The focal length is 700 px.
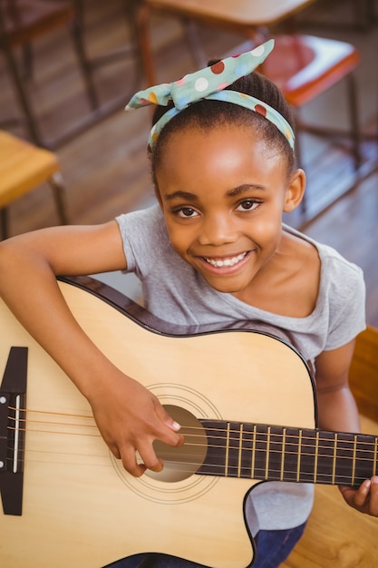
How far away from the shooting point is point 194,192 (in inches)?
35.6

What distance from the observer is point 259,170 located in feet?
3.00

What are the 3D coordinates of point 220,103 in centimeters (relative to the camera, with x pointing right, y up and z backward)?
(4, 23, -90)

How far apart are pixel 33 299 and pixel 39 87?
3.04 metres

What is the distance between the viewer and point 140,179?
298 cm

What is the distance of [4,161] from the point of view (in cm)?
208

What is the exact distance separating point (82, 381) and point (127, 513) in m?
0.21

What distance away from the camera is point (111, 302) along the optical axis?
1.09 metres

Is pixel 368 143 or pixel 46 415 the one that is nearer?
pixel 46 415

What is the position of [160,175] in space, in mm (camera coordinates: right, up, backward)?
(-38, 147, -952)

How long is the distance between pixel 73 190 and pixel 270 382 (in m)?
2.13

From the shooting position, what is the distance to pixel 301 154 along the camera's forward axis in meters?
2.83

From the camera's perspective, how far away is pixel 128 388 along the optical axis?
1.01m

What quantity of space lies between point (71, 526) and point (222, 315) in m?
0.40

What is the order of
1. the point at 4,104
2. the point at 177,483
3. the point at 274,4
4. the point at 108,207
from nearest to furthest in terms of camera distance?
1. the point at 177,483
2. the point at 274,4
3. the point at 108,207
4. the point at 4,104

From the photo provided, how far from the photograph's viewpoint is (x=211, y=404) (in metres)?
1.03

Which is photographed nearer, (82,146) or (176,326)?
(176,326)

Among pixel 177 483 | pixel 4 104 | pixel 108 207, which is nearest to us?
pixel 177 483

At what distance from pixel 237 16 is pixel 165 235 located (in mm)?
1411

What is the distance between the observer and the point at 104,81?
375 cm

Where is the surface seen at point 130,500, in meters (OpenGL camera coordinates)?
(-0.09, -0.33, -1.05)

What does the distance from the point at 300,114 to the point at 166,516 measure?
98.2 inches

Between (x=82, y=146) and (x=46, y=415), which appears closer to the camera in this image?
(x=46, y=415)
